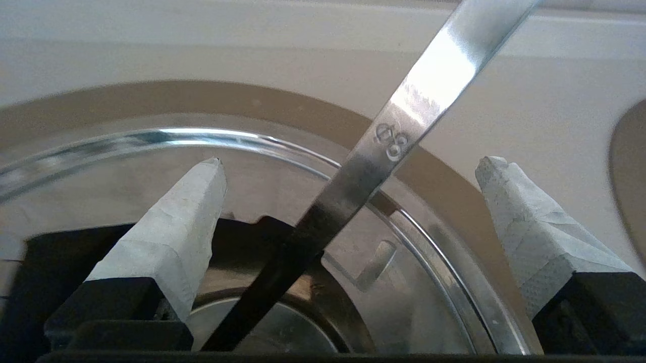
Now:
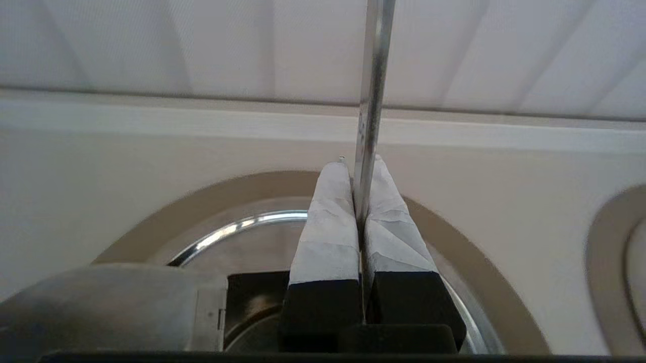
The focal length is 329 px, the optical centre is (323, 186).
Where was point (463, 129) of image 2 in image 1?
[433, 20]
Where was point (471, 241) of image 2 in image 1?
[455, 159]
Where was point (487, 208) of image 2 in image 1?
[474, 116]
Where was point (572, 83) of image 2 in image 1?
out of view
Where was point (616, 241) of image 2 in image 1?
out of view
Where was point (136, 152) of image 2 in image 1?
out of view
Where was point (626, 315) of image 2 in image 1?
out of view
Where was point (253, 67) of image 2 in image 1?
out of view
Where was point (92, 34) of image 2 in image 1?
out of view
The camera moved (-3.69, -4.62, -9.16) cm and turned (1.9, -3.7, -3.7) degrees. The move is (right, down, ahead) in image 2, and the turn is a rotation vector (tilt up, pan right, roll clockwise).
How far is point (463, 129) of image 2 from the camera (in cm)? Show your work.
Same point in image 1: (433, 20)
Lens distortion: small
Without the rotation = (433, 20) rotated by (-1.9, 3.7, 3.7) degrees = (466, 38)
Disparity in y = 38 - 129 = -91 px
Pixels from centre = 38 - 186 = -148 px
Depth = (focal length · move down - pixels from centre · move ahead) / disparity = (329 · (-4.62) - (-148) · (-9.16)) / (-91) = (-1519.98 - 1355.68) / (-91) = -2875.66 / (-91) = 31.6 cm
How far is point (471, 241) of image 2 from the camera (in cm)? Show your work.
Same point in image 1: (455, 159)
Lens distortion: small
Without the rotation = (455, 159) rotated by (-1.9, 3.7, 3.7) degrees = (481, 179)
Disparity in y = 179 - 241 = -62 px
Pixels from centre = 179 - 186 = -7 px
Depth = (focal length · move down - pixels from centre · move ahead) / disparity = (329 · (-4.62) - (-7) · (-9.16)) / (-62) = (-1519.98 - 64.12) / (-62) = -1584.1 / (-62) = 25.5 cm
